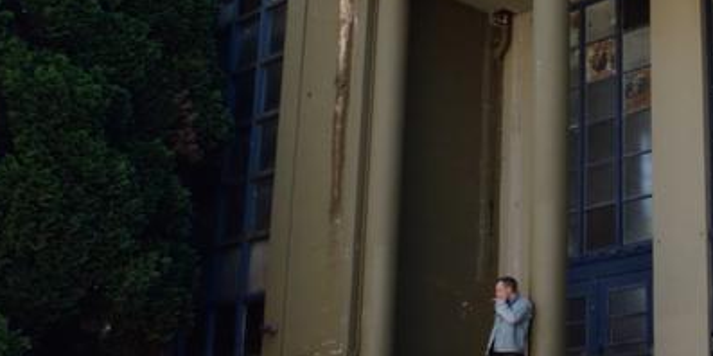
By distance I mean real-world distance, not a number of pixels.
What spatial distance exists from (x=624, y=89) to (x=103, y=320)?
7.40 m

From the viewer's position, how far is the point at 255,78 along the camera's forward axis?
1867 centimetres

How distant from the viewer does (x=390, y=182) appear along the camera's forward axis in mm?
16003

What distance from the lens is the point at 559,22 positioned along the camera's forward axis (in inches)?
567

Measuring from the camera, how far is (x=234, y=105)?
61.8 ft

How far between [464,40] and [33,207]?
6.71 meters

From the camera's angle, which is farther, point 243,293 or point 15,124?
point 243,293

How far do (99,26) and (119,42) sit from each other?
0.33 m

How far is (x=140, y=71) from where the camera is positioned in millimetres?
16036

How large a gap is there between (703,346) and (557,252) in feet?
7.49

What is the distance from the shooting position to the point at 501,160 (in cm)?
1753

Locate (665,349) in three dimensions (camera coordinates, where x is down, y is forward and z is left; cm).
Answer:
(210, 1478, -378)

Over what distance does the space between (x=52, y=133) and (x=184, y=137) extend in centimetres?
247

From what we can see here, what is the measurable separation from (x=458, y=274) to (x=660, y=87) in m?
3.71

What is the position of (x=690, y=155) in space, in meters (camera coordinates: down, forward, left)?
(-0.29, 15.26, -4.21)

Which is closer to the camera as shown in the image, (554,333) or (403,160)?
(554,333)

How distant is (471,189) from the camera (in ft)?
56.7

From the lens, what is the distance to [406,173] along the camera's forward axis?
16611 millimetres

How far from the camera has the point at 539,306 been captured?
538 inches

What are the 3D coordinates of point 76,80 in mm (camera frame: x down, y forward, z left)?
(-1143, 14892, 3261)

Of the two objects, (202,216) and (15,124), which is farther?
(202,216)
